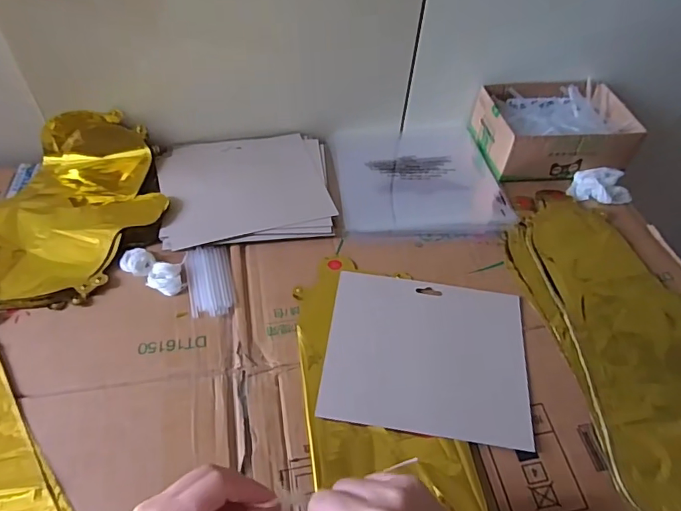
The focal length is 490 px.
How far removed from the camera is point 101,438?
0.413 meters

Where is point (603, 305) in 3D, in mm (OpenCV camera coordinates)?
(279, 53, 520)

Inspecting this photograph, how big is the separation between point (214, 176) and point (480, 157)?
1.241 ft

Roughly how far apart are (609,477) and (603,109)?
49.6cm

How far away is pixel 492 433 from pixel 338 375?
5.81 inches

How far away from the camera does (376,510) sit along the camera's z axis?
10.68 inches

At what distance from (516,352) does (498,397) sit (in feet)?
0.172

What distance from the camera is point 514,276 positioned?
0.547m

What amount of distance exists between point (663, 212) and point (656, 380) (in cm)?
84.7

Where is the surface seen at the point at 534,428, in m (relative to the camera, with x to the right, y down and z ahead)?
(0.176, 0.156, 0.442)

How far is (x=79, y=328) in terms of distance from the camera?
0.478m

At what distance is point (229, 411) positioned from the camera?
43.6 centimetres

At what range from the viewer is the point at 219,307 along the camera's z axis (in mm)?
497

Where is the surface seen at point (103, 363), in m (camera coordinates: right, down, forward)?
(-0.220, 0.100, 0.455)

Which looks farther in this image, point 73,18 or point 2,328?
point 73,18

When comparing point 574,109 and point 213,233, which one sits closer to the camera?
point 213,233

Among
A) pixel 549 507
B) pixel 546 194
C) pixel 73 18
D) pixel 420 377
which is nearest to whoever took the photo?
pixel 549 507

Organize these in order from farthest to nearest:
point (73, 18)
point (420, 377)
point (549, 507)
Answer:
point (73, 18) > point (420, 377) > point (549, 507)

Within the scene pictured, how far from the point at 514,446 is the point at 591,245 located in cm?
26.4

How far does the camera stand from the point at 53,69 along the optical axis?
55.3cm

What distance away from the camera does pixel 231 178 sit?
614 millimetres

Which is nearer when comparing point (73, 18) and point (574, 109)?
point (73, 18)

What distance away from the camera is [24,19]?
0.509 metres
